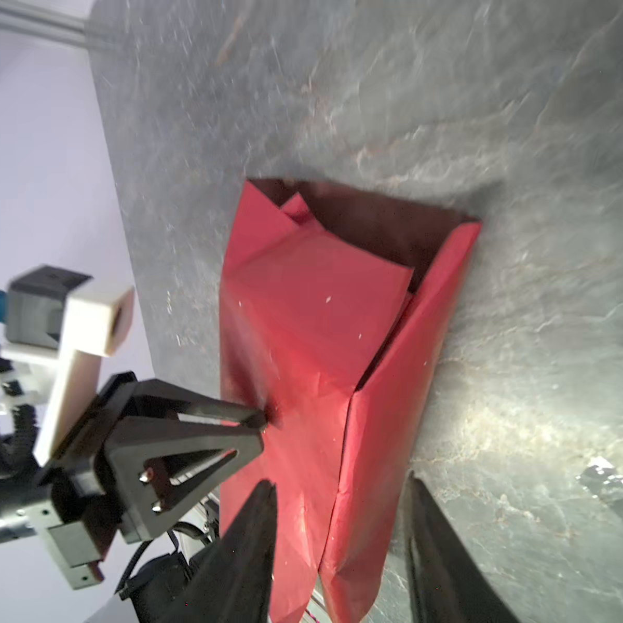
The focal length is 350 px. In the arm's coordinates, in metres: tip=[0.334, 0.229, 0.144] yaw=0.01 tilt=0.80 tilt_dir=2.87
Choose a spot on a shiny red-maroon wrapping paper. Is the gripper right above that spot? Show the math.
Shiny red-maroon wrapping paper: pixel (331, 338)
Going straight down, the gripper lands at: (511, 351)
Offset right in the image ≈ -0.061 m
Offset up in the image ≈ 0.011 m
Image right, in the arm's axes = (cos(yaw), sin(yaw)) = (cos(0.01), sin(0.01)) = (1.000, 0.010)
Image up, in the arm's axes = (-sin(yaw), cos(yaw)) = (-0.010, 1.000)
Move = offset right × image right + offset up × image up = -0.061 × (1.000, 0.010) + 0.011 × (-0.010, 1.000) = (-0.061, 0.010) m
Target = tip + move = (0.334, 0.229) + (-0.061, 0.010) = (0.273, 0.239) m
Length of the move = √((-0.061)² + 0.010²) = 0.062 m
Lined up (within 0.02 m)? 0.062 ≥ 0.02, so no
